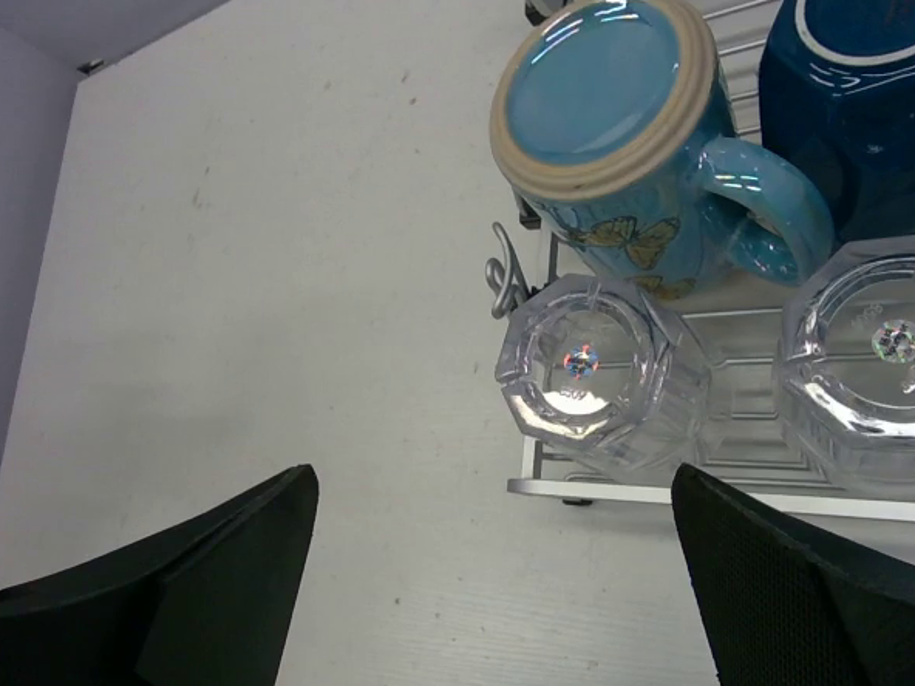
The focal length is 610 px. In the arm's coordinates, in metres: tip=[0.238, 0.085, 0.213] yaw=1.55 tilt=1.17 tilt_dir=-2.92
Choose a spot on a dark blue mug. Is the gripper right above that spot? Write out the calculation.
Dark blue mug: at (878, 124)
Where the gripper would land: (635, 481)
Gap right in the picture: about 0.096 m
Gap up in the picture: about 0.096 m
Picture right, in the arm's axes = (cos(yaw), sin(yaw)) = (cos(1.55), sin(1.55)) = (0.021, 1.000)
Picture up, in the arm's axes = (-sin(yaw), cos(yaw)) = (-1.000, 0.021)
Move = gap right * picture right + gap up * picture up = 0.096 * (0.021, 1.000) + 0.096 * (-1.000, 0.021) = (-0.094, 0.098) m
Target = tip + move = (0.238, 0.085) + (-0.094, 0.098) = (0.144, 0.183) m
Distance to move = sqrt((-0.094)^2 + 0.098^2) = 0.136 m
Lined up (within 0.02 m)? 0.136 >= 0.02, so no
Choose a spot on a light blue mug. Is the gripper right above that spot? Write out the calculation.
Light blue mug: at (608, 132)
Where the gripper would land: (635, 481)
Gap right in the picture: about 0.020 m, ignoring height (the point only appears left of the landing spot because of the viewpoint)
Gap up in the picture: about 0.107 m
Picture right, in the arm's axes = (cos(yaw), sin(yaw)) = (cos(1.55), sin(1.55)) = (0.021, 1.000)
Picture up, in the arm's axes = (-sin(yaw), cos(yaw)) = (-1.000, 0.021)
Move = gap right * picture right + gap up * picture up = 0.020 * (0.021, 1.000) + 0.107 * (-1.000, 0.021) = (-0.107, 0.022) m
Target = tip + move = (0.238, 0.085) + (-0.107, 0.022) = (0.131, 0.107) m
Distance to move = sqrt((-0.107)^2 + 0.022^2) = 0.109 m
Lined up (within 0.02 m)? 0.109 >= 0.02, so no
